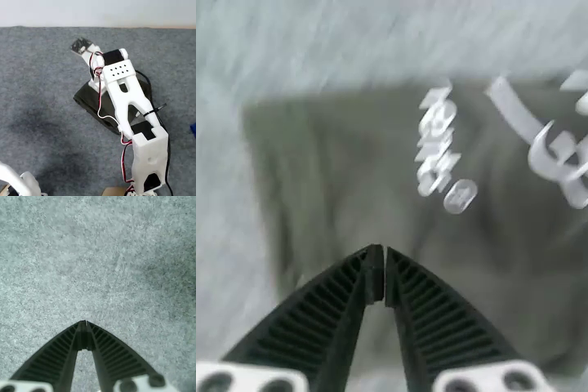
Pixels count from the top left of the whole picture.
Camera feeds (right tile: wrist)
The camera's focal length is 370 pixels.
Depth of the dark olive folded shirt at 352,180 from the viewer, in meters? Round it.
Approximately 0.18 m.
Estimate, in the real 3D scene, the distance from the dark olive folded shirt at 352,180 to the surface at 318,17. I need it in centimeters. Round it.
Approximately 7 cm.
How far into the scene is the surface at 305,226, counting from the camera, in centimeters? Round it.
Approximately 19 cm.
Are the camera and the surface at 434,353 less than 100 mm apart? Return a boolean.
True
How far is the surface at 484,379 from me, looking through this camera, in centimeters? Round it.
Approximately 7 cm.
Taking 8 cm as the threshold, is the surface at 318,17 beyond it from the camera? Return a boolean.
True
